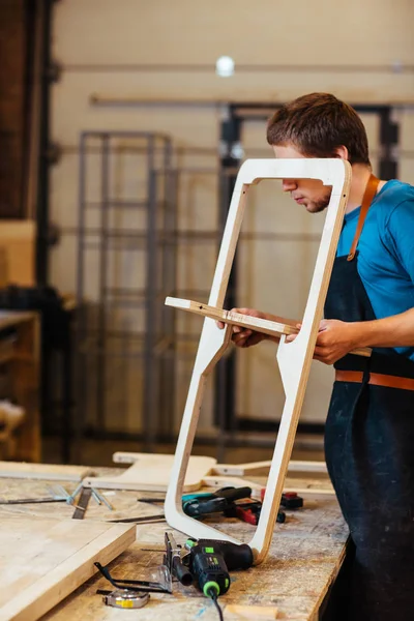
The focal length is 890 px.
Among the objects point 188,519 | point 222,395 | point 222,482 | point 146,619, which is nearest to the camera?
point 146,619

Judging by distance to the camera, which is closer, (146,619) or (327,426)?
(146,619)

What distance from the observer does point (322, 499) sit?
7.84 feet

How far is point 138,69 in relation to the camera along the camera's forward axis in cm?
626

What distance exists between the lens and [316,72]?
6094mm

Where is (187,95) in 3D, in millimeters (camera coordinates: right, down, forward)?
(-134, -1501, 6188)

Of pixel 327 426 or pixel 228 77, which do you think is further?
pixel 228 77

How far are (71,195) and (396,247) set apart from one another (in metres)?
4.73

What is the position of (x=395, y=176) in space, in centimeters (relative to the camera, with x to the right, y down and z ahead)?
(129, -91, 603)

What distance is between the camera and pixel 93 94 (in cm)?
629

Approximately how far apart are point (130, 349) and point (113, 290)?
1.46 feet

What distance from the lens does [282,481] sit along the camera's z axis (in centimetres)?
184

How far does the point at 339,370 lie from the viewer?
83.6 inches

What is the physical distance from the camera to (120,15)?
6230mm

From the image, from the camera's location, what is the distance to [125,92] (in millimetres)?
6277

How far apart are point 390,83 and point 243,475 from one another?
415cm

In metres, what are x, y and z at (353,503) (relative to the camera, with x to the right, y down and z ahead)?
(0.33, 0.44, 2.02)

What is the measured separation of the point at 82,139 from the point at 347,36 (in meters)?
1.95

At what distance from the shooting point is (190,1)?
243 inches

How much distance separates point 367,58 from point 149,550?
4.85 m

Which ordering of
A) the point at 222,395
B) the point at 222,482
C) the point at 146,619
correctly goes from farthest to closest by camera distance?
the point at 222,395 → the point at 222,482 → the point at 146,619

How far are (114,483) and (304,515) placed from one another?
54 centimetres

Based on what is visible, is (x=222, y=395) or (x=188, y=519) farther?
(x=222, y=395)
